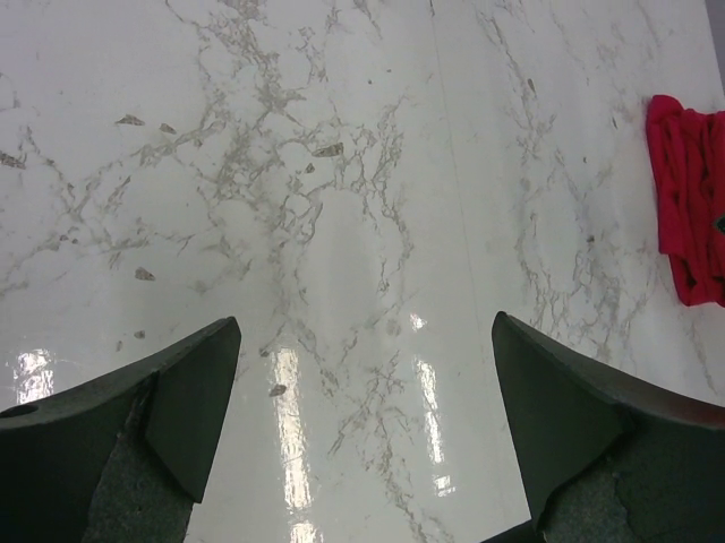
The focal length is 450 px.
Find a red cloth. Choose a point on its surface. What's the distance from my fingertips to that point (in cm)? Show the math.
Where the fingertips would meet: at (364, 328), depth ~ 14.9 cm
Red cloth: at (685, 138), depth ~ 50.6 cm
Forward = object depth - fingertip depth = 50.6 - 14.9 = 35.7 cm
Right of the fingertips ~ 36.7 cm
Down from the fingertips ~ -17.4 cm
Distance = sqrt(forward**2 + right**2 + down**2) = sqrt(35.7**2 + 36.7**2 + (-17.4)**2) = 54.1 cm
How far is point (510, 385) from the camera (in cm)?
13.1
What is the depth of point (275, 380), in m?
0.276
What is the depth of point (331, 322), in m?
0.299
